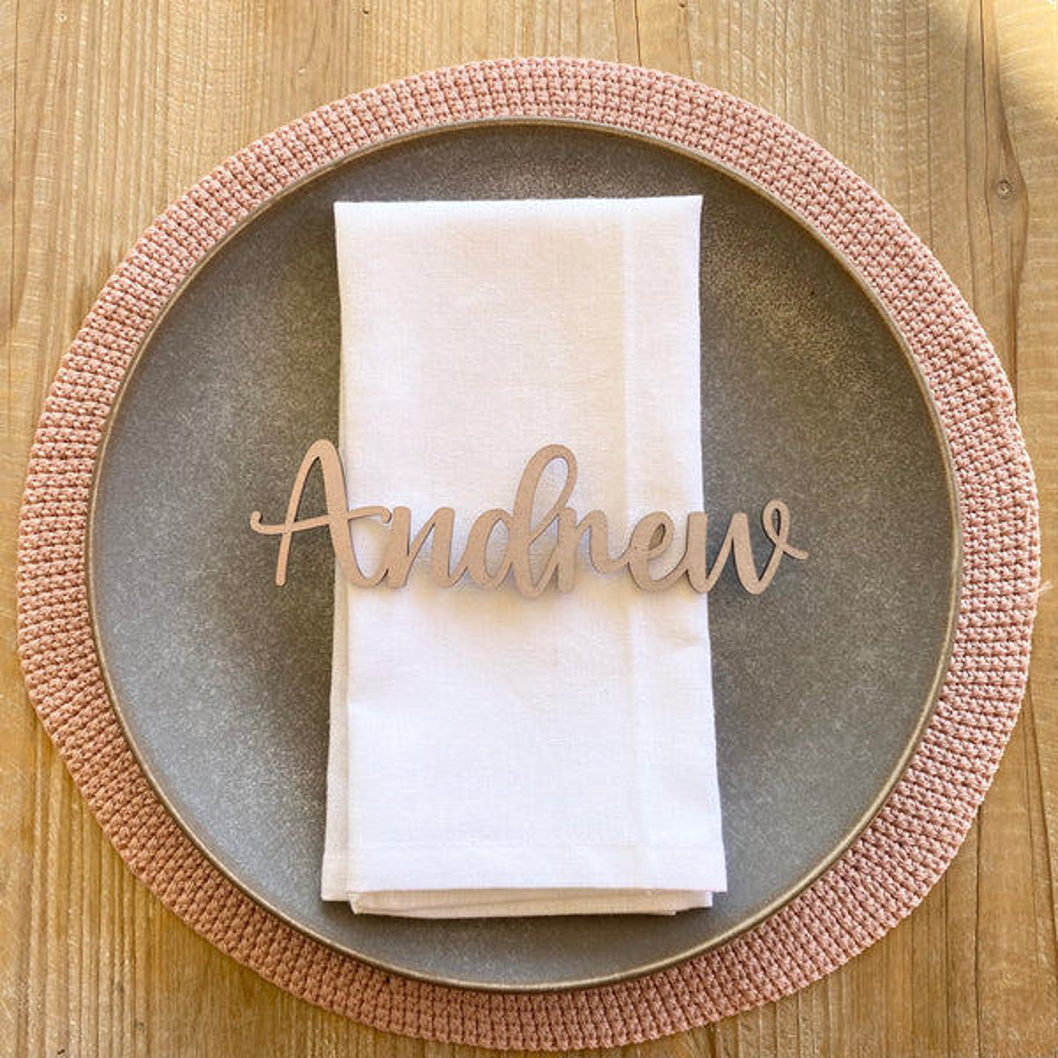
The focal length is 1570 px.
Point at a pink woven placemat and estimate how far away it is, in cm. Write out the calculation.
Location: (963, 695)
Opposite edges: (25, 512), (1027, 618)
Apparent size = √((1027 - 25)² + (618 - 512)²) = 1008 px
Actual size ≈ 33.4 cm
Depth = focal length × actual size / apparent size = 1570 × 33.4 / 1008 = 52.0 cm
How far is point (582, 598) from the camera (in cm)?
48.5
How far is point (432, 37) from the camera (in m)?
0.548
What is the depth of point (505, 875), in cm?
47.6
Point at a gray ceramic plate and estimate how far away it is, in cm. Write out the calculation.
Location: (760, 439)
Opposite edges: (90, 552), (958, 545)
Apparent size = √((958 - 90)² + (552 - 545)²) = 868 px
Actual size ≈ 27.8 cm
Depth = focal length × actual size / apparent size = 1570 × 27.8 / 868 = 50.3 cm
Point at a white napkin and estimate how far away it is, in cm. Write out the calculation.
Location: (503, 669)
Opposite edges: (519, 203), (524, 912)
Apparent size = √((524 - 519)² + (912 - 203)²) = 709 px
Actual size ≈ 21.9 cm
Depth = focal length × actual size / apparent size = 1570 × 21.9 / 709 = 48.5 cm
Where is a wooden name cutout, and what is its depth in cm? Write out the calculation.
Location: (526, 535)
Opposite edges: (251, 519), (806, 556)
Apparent size = √((806 - 251)² + (556 - 519)²) = 556 px
Actual size ≈ 17.1 cm
Depth = focal length × actual size / apparent size = 1570 × 17.1 / 556 = 48.3 cm
